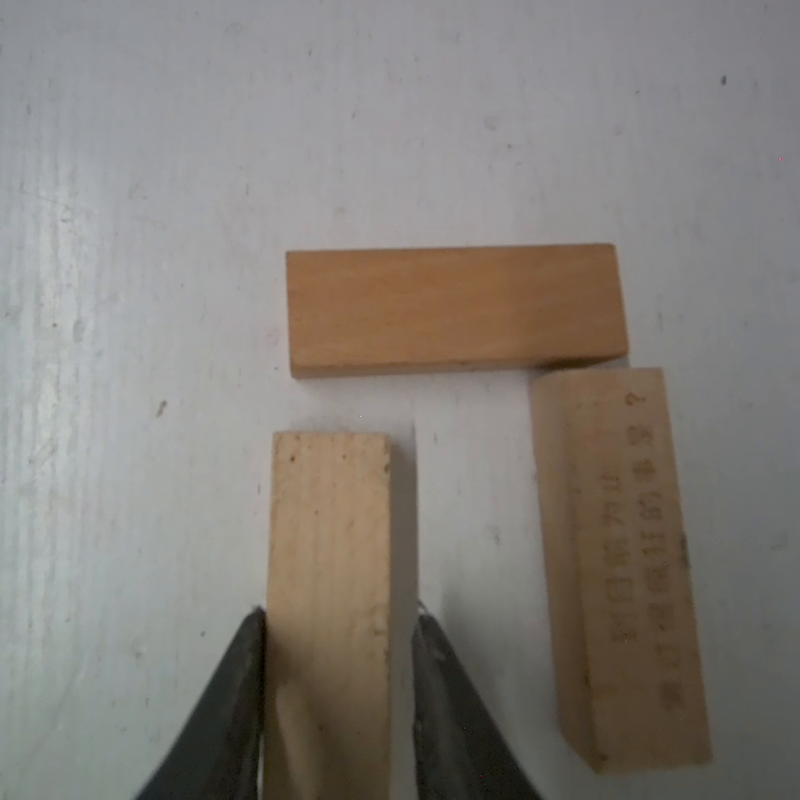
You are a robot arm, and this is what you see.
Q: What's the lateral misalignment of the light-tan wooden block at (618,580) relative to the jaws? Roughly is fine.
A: That's 6 cm to the right.
